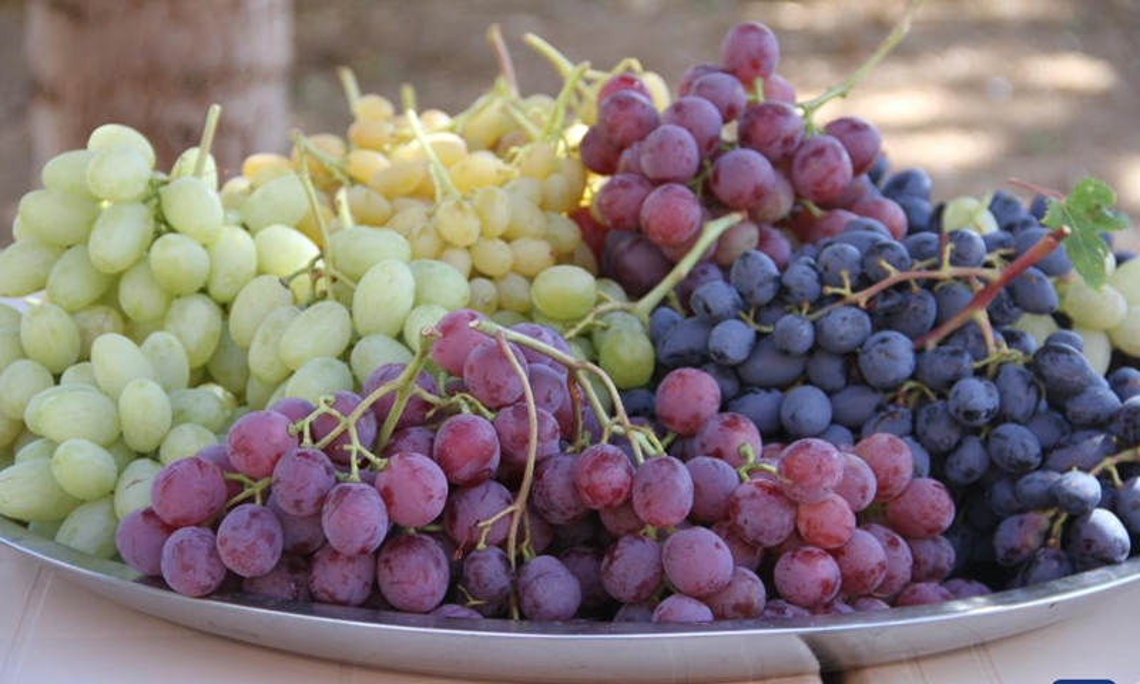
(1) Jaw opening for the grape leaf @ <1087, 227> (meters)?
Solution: 0.035 meters.
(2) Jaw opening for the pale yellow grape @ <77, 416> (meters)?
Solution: 0.016 meters.
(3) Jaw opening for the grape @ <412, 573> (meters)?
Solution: 0.020 meters.
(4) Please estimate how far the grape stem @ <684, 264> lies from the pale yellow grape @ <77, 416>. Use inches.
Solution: 8.2 inches.
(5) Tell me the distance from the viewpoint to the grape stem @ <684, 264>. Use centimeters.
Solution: 65.6 centimeters.
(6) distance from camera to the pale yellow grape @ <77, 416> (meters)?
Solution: 0.594 meters.
